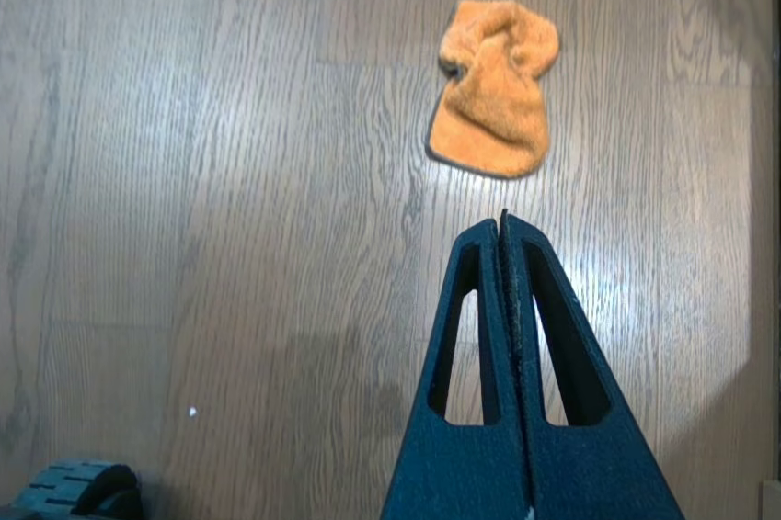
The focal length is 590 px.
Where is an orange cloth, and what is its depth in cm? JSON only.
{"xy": [500, 45], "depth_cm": 61.6}
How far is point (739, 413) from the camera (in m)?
0.61
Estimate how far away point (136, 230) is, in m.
0.62
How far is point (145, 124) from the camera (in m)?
0.64
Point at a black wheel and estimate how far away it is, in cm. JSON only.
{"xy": [84, 486], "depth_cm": 49.4}
